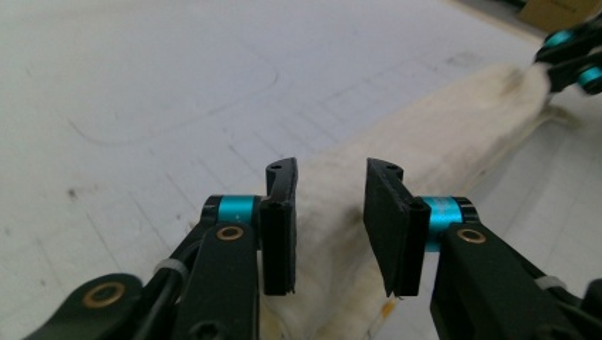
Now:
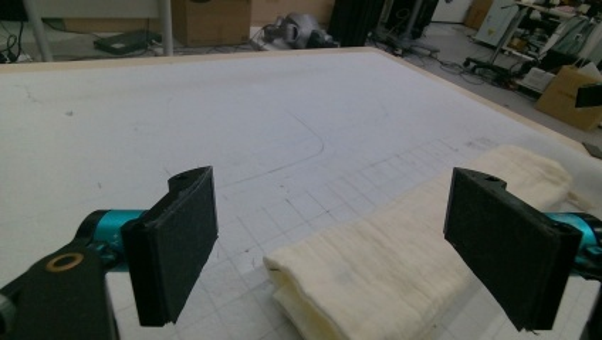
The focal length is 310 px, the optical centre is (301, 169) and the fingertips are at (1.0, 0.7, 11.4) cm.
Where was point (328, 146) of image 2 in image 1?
[284, 76]
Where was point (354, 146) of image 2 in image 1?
[315, 73]
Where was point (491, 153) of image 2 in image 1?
[474, 71]
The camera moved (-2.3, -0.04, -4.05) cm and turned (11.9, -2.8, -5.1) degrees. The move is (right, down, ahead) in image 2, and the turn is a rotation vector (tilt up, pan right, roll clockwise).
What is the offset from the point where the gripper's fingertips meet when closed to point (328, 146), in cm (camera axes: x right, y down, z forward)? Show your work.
In image 1: (284, 76)
Lens distortion: small
Without the rotation = (284, 76) rotated by (-11.9, 2.8, 5.1) degrees = (305, 143)
Parallax in x = 305 - 328 = -23 px
Pixels from centre = 305 - 301 = 4 px
Depth = (focal length × move right - pixels from centre × move ahead) / parallax = (310 × (-2.3) - 4 × (-4.05)) / (-23) = (-713 - (-16.2)) / (-23) = -696.8 / (-23) = 30.3 cm
Right of the camera = (x - centre x) × depth / focal length = (328 - 301) × 30.3 / 310 = 2.6 cm
Down from the camera = (y - centre y) × depth / focal length = (146 - 169) × 30.3 / 310 = -2.2 cm
Offset = (right, down, depth) - fingertips = (2.6, -2.2, 30.3) - (1.0, 0.7, 11.4) = (1.6, -2.9, 18.9) cm
Between the fingers? no
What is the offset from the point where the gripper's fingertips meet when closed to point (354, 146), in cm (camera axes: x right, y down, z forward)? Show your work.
In image 1: (315, 73)
Lens distortion: small
Without the rotation = (315, 73) rotated by (-11.9, 2.8, 5.1) degrees = (335, 142)
Parallax in x = 335 - 354 = -19 px
Pixels from centre = 335 - 301 = 34 px
Depth = (focal length × move right - pixels from centre × move ahead) / parallax = (310 × (-2.3) - 34 × (-4.05)) / (-19) = (-713 - (-137.7)) / (-19) = -575.3 / (-19) = 30.3 cm
Right of the camera = (x - centre x) × depth / focal length = (354 - 301) × 30.3 / 310 = 5.2 cm
Down from the camera = (y - centre y) × depth / focal length = (146 - 169) × 30.3 / 310 = -2.2 cm
Offset = (right, down, depth) - fingertips = (5.2, -2.2, 30.3) - (1.0, 0.7, 11.4) = (4.2, -2.9, 18.9) cm
Between the fingers? no
